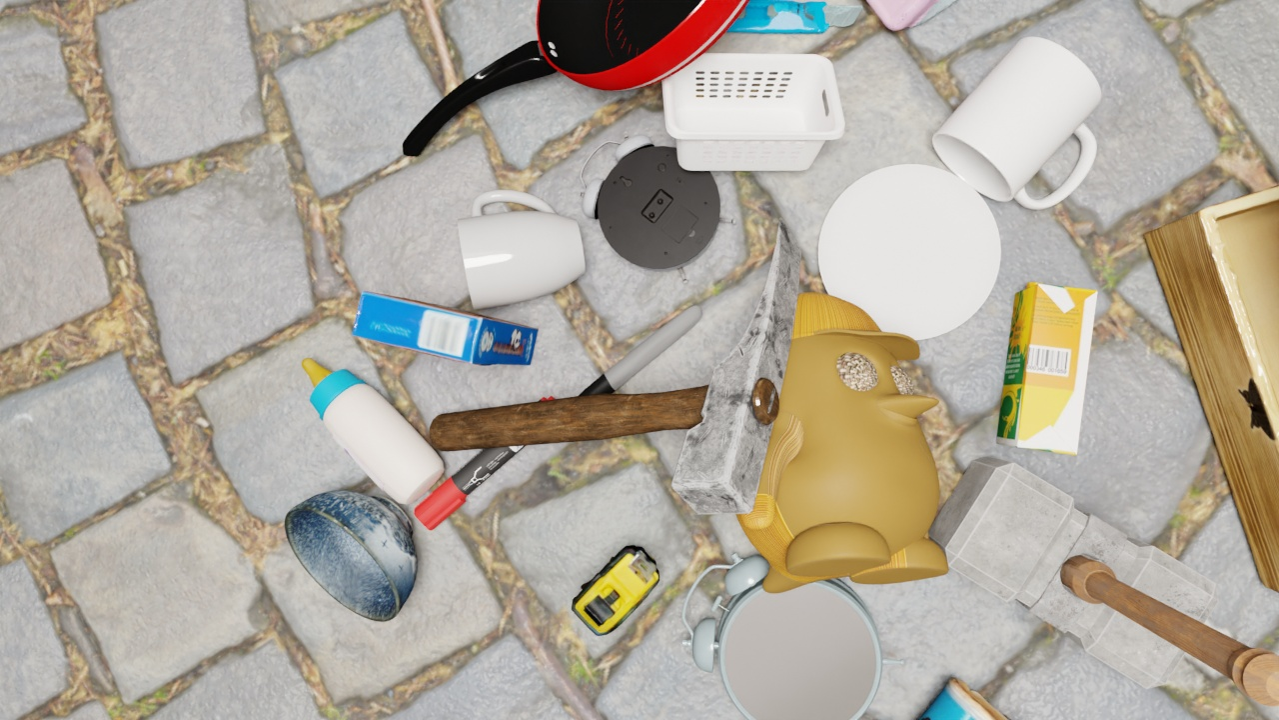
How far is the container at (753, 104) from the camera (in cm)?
68.4
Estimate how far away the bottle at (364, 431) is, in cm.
73.6
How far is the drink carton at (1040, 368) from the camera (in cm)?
66.4
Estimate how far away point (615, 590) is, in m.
0.673
